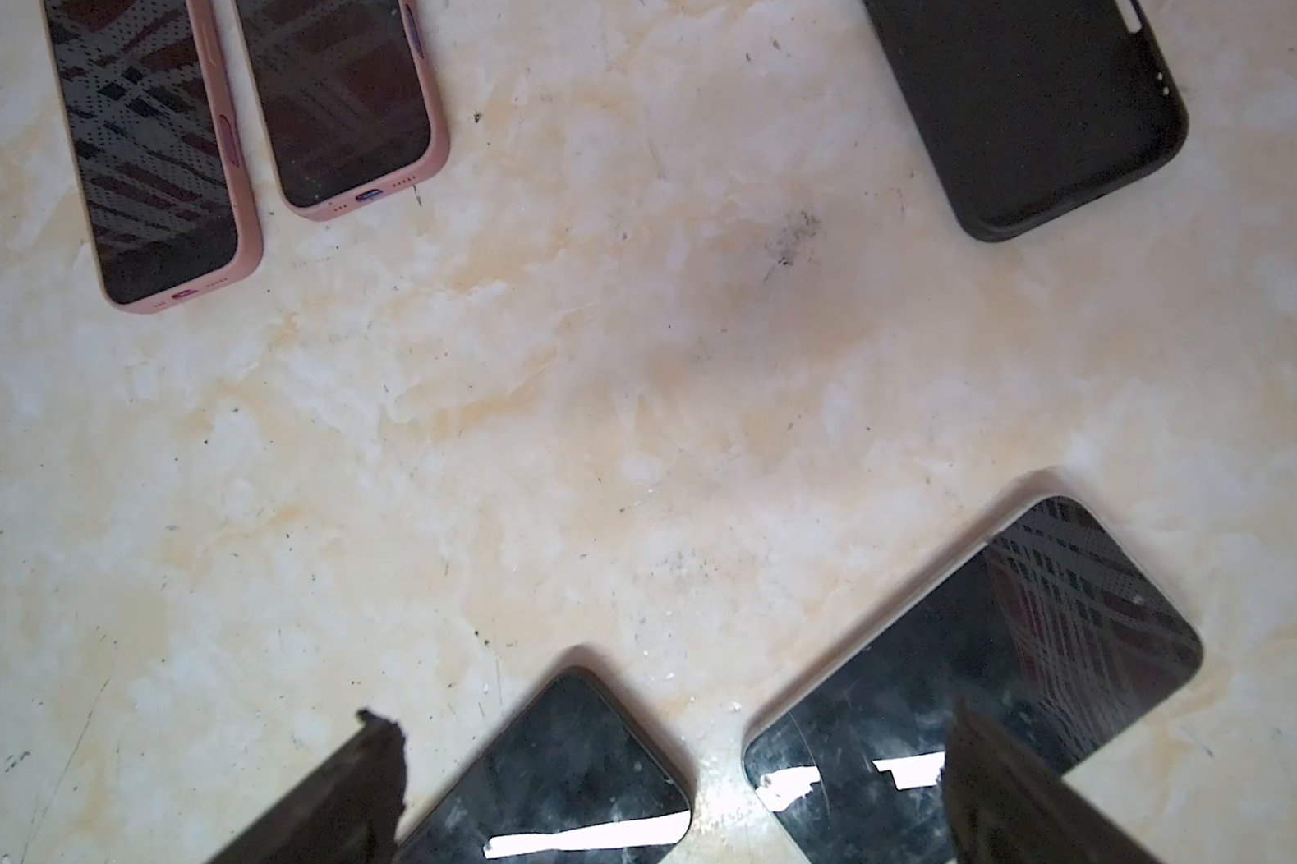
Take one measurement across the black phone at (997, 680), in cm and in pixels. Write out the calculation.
Actual size ~ 14.4 cm
Edges: (794, 840), (1139, 570)
Size in the image = sqrt((1139 - 794)**2 + (840 - 570)**2) = 438 px
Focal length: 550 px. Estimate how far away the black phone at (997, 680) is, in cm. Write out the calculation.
Depth = focal length * actual size / size in the image = 550 * 14.4 / 438 = 18.1 cm
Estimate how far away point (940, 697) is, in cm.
18.8
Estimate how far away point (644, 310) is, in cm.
21.4
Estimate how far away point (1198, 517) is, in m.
0.18
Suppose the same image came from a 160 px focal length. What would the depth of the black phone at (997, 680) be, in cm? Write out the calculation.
Depth = focal length * actual size / size in the image = 160 * 14.4 / 438 = 5.3 cm
